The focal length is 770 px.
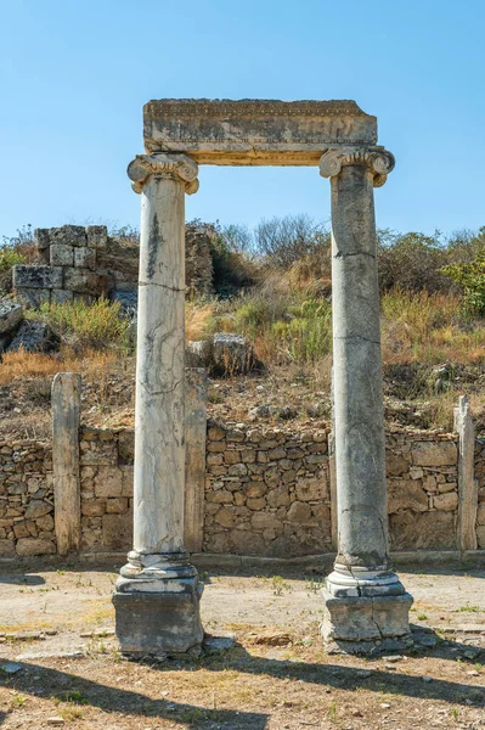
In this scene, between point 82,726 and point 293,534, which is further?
point 293,534

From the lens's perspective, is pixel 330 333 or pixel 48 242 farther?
pixel 48 242

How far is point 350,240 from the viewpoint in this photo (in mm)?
6926

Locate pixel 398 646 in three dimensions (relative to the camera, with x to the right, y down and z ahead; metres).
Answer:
(1.30, 2.36, 6.41)

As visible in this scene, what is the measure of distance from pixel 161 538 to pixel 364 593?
1.79m

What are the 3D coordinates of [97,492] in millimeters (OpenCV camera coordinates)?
(-2103, 1847, 11125)

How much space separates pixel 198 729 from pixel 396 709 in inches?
54.2

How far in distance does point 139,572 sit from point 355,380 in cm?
251

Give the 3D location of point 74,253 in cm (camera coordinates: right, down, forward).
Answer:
(-411, -273, 1875)

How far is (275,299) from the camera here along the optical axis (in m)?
17.6

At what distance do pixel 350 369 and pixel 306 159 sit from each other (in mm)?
2083

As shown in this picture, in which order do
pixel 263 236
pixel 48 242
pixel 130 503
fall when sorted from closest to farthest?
pixel 130 503
pixel 48 242
pixel 263 236

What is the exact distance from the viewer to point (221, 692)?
5.63 m

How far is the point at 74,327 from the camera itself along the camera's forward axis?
16.0 meters

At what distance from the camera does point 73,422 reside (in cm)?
1110

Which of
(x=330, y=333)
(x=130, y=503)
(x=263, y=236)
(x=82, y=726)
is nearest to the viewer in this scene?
(x=82, y=726)

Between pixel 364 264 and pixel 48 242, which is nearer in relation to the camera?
pixel 364 264

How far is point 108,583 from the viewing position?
9.95 metres

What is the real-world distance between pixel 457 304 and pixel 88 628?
1292 centimetres

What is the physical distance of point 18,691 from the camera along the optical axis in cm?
571

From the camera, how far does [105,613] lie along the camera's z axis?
26.2 feet

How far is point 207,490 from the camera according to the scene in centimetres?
1117

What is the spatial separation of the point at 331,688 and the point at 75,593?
15.3 feet
